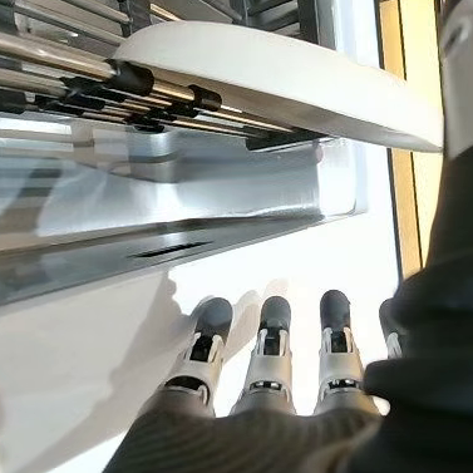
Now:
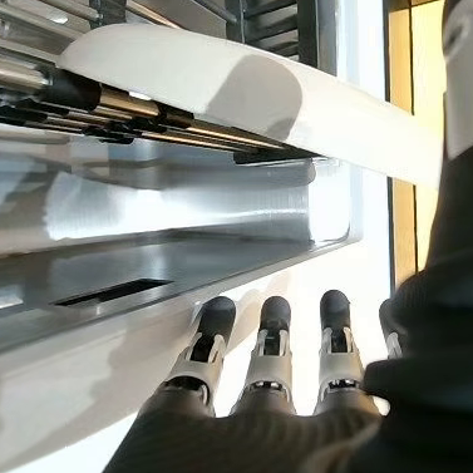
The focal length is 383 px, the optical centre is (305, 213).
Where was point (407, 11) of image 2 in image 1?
[395, 1]
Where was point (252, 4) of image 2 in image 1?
[255, 2]
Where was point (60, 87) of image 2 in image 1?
[125, 75]
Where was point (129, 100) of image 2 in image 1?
[172, 87]
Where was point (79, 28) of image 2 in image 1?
[114, 31]
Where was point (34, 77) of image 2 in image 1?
[104, 67]
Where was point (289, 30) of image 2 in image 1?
[290, 24]
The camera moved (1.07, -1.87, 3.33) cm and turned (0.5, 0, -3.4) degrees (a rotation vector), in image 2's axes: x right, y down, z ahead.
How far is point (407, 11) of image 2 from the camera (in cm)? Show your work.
In image 1: (395, 1)
Lens distortion: small
Without the rotation = (395, 1) rotated by (-0.5, 0, 3.4) degrees = (407, 11)
Disparity in x = 407 - 407 = 0 px, too small to triangulate
Depth: about 44.6 cm
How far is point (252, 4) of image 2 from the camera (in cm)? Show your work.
In image 1: (255, 2)
Lens distortion: small
Without the rotation = (255, 2) rotated by (-0.5, 0, 3.4) degrees = (268, 4)
Disparity in x = 268 - 252 = 16 px
Pixels from centre = 268 - 305 = -37 px
Depth = (focal length * move right - pixels from centre * move ahead) / disparity = (383 * 1.07 - (-37) * 3.33) / 16 = (409.81 - (-123.21)) / 16 = 533.02 / 16 = 33.3 cm
